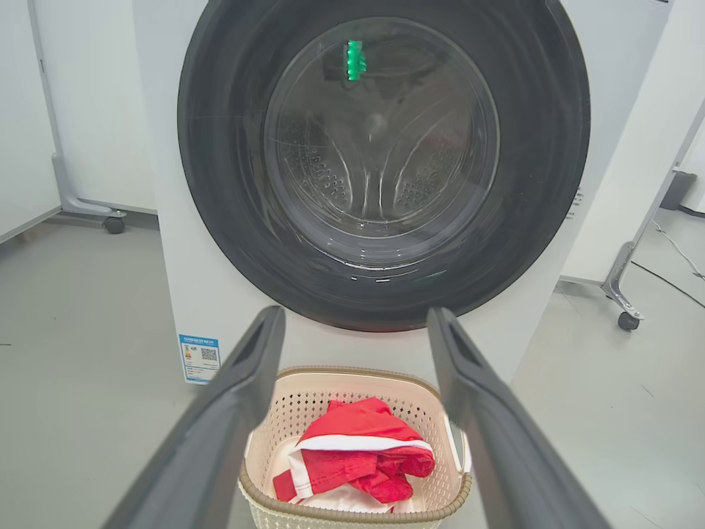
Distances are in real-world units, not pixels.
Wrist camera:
(1) Find the distance between the spot at pixel 163,411 and the spot at pixel 667,320.
Solution: 1.426 m
(2) how far away is the spot at pixel 292,127 from the spot at pixel 443,300
Solution: 0.302 m
(3) Camera-to-spot at pixel 72,173 range?
Solution: 1.042 m
(4) Roughly how far is the spot at pixel 72,173 from the spot at pixel 413,468 in the actual scene?
Solution: 1.186 m
(5) Could you estimate how far the spot at pixel 443,300 is from the camera?
Solution: 0.486 m
